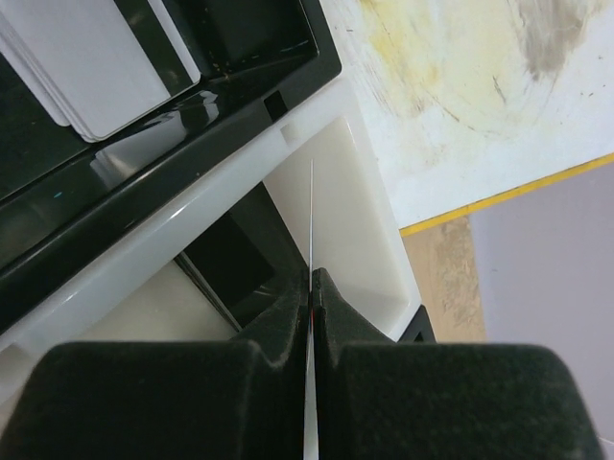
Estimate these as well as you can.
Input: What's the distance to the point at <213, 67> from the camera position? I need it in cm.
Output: 15.9
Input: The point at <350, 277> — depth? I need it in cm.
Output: 19.4
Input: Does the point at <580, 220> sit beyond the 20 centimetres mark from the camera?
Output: Yes
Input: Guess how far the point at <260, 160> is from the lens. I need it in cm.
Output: 11.0
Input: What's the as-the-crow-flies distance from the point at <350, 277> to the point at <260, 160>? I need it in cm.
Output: 10.1
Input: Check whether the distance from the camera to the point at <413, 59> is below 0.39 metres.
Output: Yes
